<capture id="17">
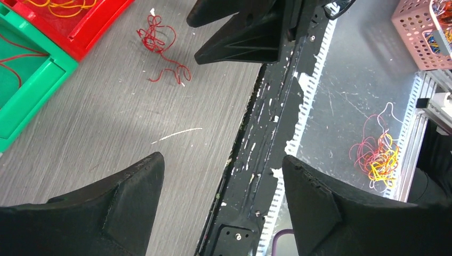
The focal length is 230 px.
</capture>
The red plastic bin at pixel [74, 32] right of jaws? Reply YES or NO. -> NO
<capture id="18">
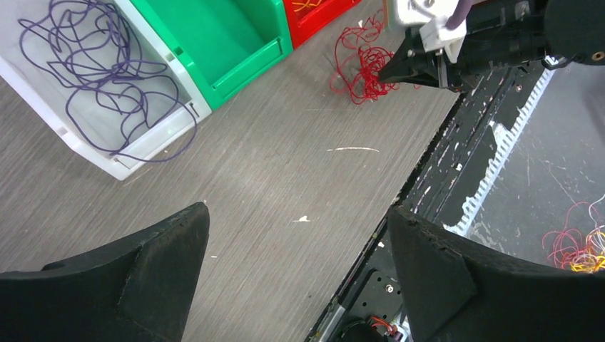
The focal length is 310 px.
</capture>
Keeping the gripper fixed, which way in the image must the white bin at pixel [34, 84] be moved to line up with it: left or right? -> right
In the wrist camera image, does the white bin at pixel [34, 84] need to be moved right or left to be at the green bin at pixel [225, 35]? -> right
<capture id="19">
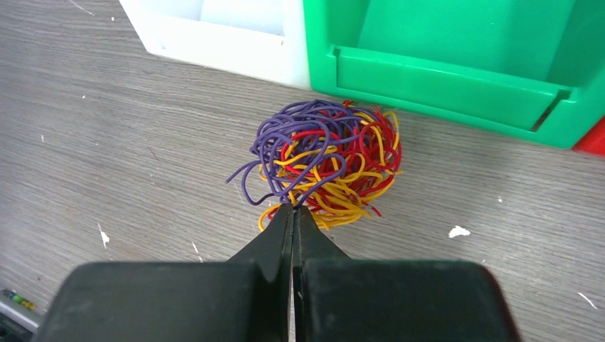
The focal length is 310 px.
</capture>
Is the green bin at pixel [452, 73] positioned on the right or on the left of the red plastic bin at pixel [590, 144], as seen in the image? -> left
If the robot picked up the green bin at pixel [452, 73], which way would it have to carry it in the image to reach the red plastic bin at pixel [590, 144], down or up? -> down
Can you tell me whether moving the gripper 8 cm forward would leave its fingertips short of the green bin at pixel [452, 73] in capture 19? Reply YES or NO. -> NO
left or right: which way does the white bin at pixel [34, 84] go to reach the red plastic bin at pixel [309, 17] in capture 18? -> right
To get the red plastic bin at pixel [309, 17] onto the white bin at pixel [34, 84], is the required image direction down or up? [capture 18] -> down
